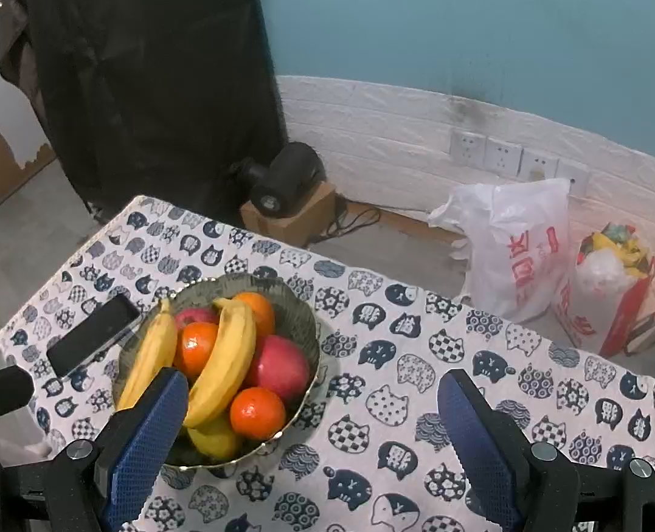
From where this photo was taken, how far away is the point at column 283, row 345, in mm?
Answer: About 348 mm from the camera.
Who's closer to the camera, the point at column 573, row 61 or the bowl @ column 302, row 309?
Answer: The bowl @ column 302, row 309 sits closer.
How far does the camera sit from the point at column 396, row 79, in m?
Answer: 0.782 m or so.
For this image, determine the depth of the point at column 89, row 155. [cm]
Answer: Depth: 77.2 cm.
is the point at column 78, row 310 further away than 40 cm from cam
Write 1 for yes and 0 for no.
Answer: 1
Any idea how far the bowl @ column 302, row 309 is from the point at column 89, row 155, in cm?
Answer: Roughly 75.3 cm.
